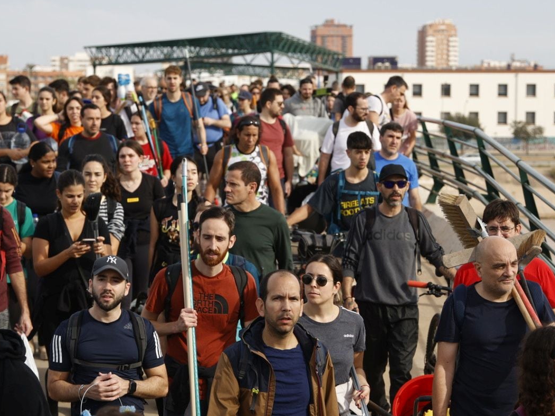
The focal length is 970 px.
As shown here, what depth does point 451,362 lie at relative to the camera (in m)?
4.81

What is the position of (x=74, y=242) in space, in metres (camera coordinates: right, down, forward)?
(-1.43, 0.24, 6.79)

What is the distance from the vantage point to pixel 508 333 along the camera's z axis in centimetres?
475

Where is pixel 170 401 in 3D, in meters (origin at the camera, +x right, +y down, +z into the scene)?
(-0.59, 1.07, 5.32)

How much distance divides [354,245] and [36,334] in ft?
13.2

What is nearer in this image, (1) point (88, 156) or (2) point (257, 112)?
(1) point (88, 156)

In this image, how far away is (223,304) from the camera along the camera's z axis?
546 centimetres

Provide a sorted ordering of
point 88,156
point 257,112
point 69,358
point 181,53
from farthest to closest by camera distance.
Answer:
point 181,53 → point 257,112 → point 88,156 → point 69,358

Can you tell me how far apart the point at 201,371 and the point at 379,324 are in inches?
72.6

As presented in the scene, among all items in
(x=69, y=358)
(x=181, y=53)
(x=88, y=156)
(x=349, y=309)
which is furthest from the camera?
(x=181, y=53)

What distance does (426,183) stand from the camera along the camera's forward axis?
31321 mm

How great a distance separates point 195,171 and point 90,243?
48.7 inches

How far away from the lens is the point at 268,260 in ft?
21.1

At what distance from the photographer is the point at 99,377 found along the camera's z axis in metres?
4.78

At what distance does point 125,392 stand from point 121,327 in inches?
13.5

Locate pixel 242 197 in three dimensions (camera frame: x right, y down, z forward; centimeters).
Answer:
(-23, -7, 642)

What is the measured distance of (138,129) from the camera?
34.2ft

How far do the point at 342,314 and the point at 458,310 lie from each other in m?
0.81

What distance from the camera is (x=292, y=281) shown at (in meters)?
4.48

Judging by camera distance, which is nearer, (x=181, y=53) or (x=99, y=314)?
(x=99, y=314)

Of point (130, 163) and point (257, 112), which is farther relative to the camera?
point (257, 112)

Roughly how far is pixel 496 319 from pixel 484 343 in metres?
0.13

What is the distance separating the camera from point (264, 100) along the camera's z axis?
9993mm
